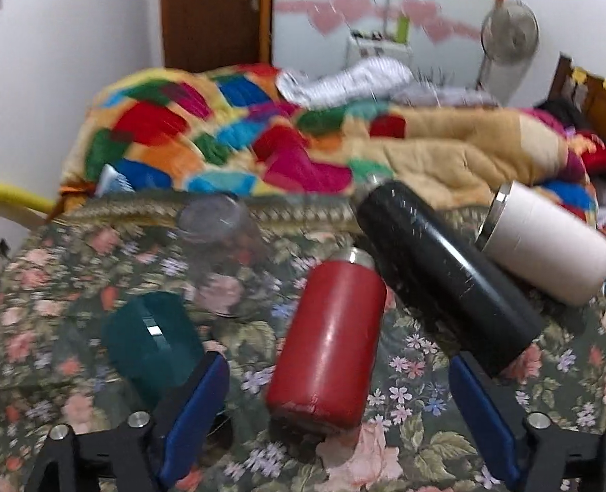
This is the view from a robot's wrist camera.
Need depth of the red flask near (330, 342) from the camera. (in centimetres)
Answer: about 17.2 cm
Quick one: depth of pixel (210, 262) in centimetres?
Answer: about 21.7 cm
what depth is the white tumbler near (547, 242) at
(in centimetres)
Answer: about 21.5 cm
